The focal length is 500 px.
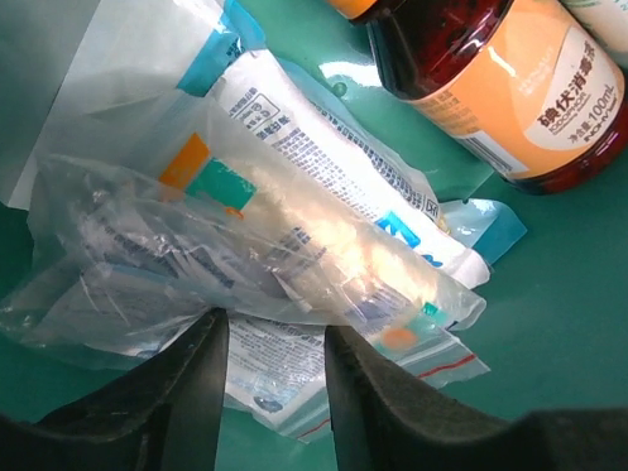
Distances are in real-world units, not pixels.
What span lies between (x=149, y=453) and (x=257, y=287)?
62 millimetres

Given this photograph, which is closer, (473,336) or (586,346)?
(586,346)

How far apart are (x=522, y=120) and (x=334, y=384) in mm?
86

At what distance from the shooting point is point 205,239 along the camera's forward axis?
11.5 cm

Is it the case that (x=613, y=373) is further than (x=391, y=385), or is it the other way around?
(x=613, y=373)

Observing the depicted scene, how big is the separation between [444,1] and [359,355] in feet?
0.28

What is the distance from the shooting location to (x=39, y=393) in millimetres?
129

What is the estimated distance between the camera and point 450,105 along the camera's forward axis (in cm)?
13.6

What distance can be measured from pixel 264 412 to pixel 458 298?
0.240 feet

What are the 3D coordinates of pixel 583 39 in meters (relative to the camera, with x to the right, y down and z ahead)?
(0.070, -0.051, 0.135)

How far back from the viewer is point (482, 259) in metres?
0.16

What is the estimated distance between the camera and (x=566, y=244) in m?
0.16

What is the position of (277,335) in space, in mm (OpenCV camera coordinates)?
(-11, 29, 141)

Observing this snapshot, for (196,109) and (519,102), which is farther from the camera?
(519,102)

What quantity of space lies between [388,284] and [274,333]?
0.04 metres

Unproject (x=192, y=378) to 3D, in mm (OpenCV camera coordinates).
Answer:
(-24, 28, 94)

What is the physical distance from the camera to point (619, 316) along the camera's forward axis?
13.6cm

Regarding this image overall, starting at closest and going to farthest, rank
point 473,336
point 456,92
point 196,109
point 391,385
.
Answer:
point 391,385, point 196,109, point 456,92, point 473,336

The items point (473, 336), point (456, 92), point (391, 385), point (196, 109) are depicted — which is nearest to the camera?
point (391, 385)

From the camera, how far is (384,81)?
14.2 cm

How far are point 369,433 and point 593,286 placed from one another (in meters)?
0.10

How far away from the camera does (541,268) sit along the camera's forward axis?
162mm

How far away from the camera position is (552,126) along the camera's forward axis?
5.47 inches
